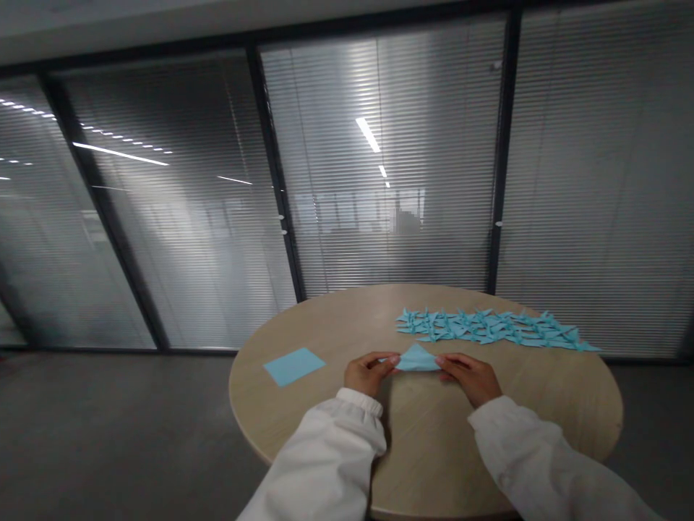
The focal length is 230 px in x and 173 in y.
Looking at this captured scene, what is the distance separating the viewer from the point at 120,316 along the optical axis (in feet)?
6.084

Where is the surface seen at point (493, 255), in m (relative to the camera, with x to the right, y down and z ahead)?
(0.776, -0.035, 1.133)

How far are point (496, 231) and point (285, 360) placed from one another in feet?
3.829

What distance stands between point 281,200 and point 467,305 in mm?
1117

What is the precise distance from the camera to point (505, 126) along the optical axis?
3.103 ft

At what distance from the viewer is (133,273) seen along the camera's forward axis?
1.759m

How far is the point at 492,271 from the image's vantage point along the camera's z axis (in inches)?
46.06

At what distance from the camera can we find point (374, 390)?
33.4 centimetres

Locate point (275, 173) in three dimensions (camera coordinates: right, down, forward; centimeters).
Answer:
(-35.7, -59.0, 123.7)

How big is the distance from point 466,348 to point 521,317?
0.802ft

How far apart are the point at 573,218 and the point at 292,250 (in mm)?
1491

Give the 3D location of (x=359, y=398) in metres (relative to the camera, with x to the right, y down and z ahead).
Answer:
(0.019, 0.252, 0.317)

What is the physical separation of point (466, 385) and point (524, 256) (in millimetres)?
1110

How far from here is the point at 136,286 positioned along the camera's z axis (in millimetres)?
1783

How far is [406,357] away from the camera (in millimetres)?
388

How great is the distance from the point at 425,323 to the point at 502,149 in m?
1.083

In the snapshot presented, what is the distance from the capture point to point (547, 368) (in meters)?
0.412

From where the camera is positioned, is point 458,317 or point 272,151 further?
point 272,151

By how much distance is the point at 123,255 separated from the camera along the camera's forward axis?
5.647 ft
